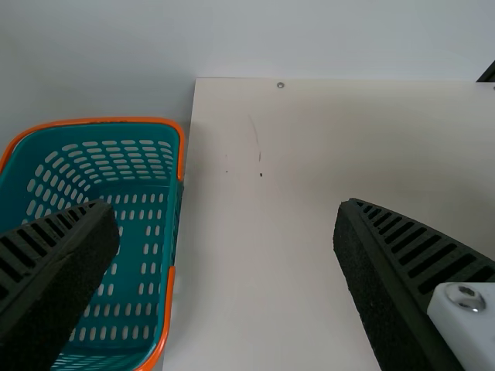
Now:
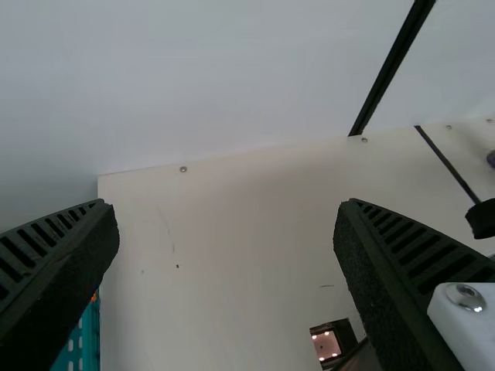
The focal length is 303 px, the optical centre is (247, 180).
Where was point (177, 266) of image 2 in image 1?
[260, 174]
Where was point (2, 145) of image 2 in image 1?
[121, 24]
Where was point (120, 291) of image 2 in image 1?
[202, 185]
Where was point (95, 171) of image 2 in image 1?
[195, 72]
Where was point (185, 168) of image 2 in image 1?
[282, 85]
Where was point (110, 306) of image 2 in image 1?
[192, 195]
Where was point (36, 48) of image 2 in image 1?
out of view
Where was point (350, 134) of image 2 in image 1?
[480, 80]
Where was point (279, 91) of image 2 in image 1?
[413, 1]
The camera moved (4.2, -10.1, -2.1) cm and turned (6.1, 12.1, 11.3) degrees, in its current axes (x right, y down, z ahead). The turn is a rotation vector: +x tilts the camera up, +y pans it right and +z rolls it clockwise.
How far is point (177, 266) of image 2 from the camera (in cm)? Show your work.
In image 1: (260, 174)
Lens distortion: small
Without the rotation = (260, 174) rotated by (-6.1, -12.1, -11.3) degrees = (198, 210)
Disparity in y = 210 - 266 = -56 px
Pixels from centre = 210 - 180 = 30 px
Depth = (focal length · move down - pixels from centre · move ahead) / disparity = (303 · (-10.1) - 30 · (-2.1)) / (-56) = (-3060.3 - (-63)) / (-56) = -2997.3 / (-56) = 53.5 cm
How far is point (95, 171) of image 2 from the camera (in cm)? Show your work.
In image 1: (195, 72)
Lens distortion: small
Without the rotation = (195, 72) rotated by (-6.1, -12.1, -11.3) degrees = (110, 120)
Disparity in y = 120 - 171 = -51 px
Pixels from centre = 120 - 180 = -60 px
Depth = (focal length · move down - pixels from centre · move ahead) / disparity = (303 · (-10.1) - (-60) · (-2.1)) / (-51) = (-3060.3 - 126) / (-51) = -3186.3 / (-51) = 62.5 cm
